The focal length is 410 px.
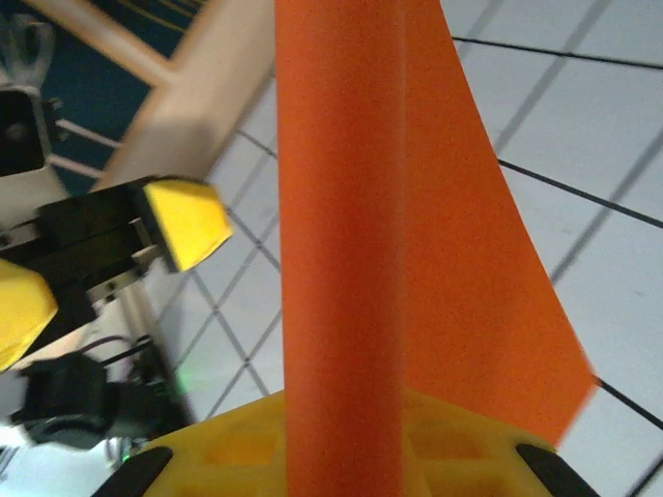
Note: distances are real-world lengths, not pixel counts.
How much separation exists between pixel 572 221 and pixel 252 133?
0.46 meters

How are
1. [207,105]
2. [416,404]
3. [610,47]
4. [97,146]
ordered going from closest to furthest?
1. [416,404]
2. [610,47]
3. [97,146]
4. [207,105]

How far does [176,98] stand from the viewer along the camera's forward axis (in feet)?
2.12

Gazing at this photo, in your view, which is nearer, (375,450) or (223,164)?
(375,450)

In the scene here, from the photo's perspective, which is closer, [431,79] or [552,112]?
[431,79]

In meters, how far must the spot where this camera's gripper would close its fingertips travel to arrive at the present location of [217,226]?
0.16

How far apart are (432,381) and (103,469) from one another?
0.60m

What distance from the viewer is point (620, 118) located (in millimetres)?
284

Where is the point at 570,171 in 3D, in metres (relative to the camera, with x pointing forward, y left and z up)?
(0.294, -0.173, 0.059)

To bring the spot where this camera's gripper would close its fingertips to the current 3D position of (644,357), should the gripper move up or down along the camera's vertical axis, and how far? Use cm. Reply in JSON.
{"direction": "down", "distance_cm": 2.6}

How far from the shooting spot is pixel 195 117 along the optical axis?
67.4 centimetres

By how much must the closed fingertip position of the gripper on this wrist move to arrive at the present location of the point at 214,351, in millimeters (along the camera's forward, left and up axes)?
(395, 141, -83)

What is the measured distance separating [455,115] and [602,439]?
0.22 metres

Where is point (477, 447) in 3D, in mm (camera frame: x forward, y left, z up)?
(65, -23, -31)

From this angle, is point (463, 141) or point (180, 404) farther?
point (180, 404)

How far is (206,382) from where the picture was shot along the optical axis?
0.48 meters

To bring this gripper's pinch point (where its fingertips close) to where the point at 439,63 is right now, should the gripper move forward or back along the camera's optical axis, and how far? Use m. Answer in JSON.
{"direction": "forward", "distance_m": 0.025}

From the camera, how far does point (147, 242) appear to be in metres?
0.26

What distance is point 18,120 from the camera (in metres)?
0.21

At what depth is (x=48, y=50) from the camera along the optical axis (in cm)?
53.3

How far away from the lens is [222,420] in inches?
2.85

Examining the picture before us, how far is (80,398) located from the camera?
0.41 m

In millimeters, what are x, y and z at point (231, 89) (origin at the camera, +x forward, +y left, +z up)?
(685, 167, 275)

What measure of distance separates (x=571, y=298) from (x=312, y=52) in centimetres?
27.7

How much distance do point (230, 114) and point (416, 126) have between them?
65.0 centimetres

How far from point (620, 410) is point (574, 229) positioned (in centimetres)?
11.6

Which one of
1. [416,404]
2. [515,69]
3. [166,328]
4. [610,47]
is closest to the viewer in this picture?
[416,404]
